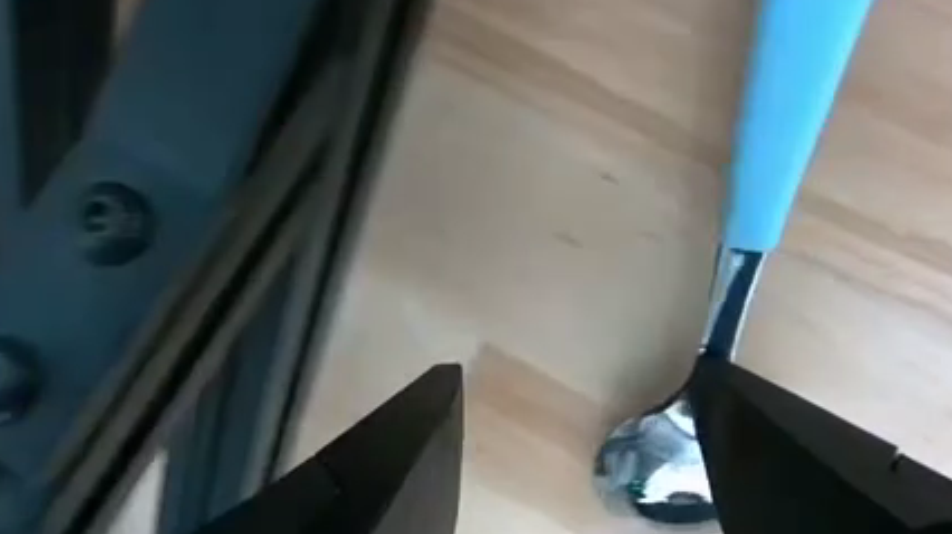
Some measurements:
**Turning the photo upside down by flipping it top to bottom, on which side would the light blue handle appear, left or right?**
Right.

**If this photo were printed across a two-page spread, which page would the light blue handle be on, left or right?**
Right.

